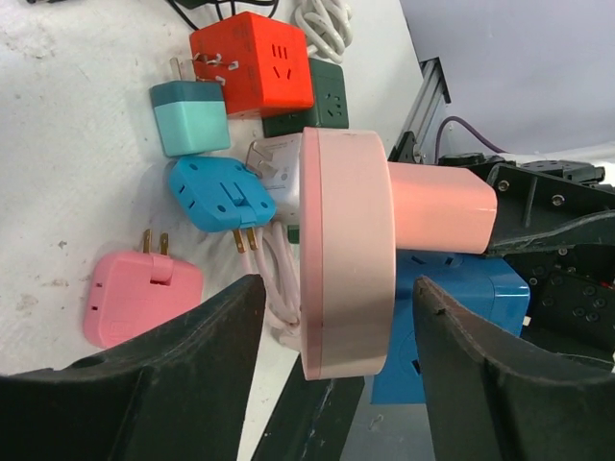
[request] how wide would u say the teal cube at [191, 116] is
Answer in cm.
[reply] 4.5 centimeters.
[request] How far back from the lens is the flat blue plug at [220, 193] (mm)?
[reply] 269 millimeters.
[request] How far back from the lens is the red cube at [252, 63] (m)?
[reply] 0.269 meters.
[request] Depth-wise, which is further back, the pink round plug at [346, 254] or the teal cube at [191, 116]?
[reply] The teal cube.
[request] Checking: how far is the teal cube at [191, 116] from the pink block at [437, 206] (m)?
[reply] 0.181 meters.
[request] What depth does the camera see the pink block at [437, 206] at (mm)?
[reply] 159 millimeters.
